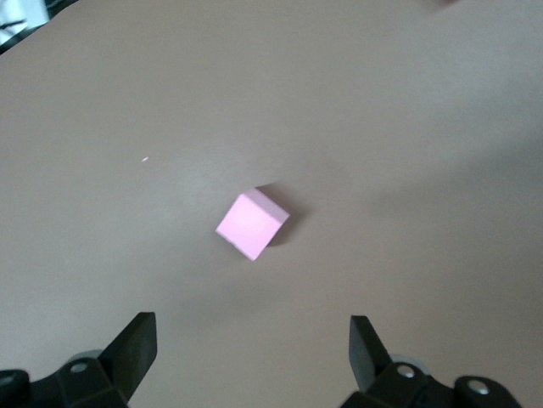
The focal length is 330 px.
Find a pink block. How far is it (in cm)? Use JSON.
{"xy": [255, 218], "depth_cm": 40.0}
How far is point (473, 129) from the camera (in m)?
0.384
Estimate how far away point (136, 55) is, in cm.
46.2
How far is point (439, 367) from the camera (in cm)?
44.2
